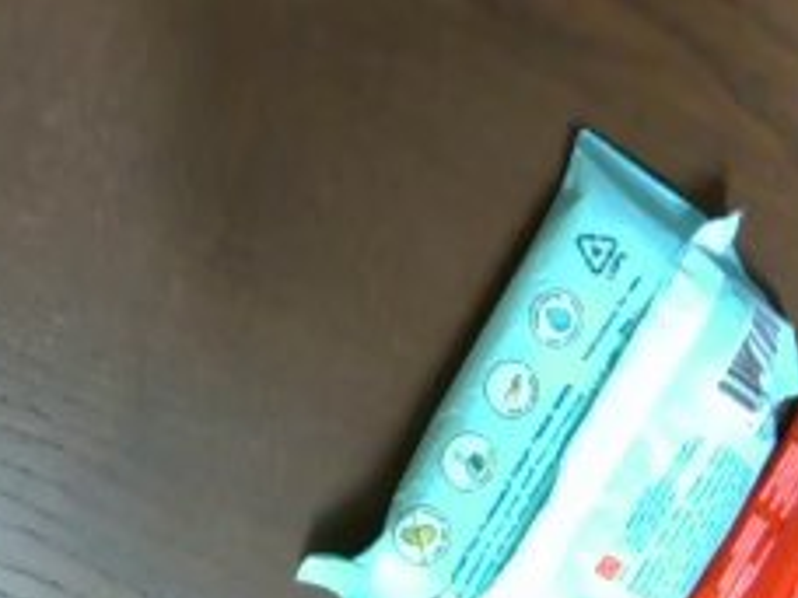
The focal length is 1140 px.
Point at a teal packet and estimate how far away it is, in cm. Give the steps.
Location: (603, 431)
Opposite edges: (459, 378), (719, 544)
Size in pixels = √((719 - 459)² + (544 - 378)²) = 308 px
Real size ≈ 7.2 cm
Depth = focal length × real size / size in pixels = 1140 × 7.2 / 308 = 26.6 cm
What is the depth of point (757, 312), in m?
0.26
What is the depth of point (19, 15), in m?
0.25
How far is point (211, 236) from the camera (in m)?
0.26
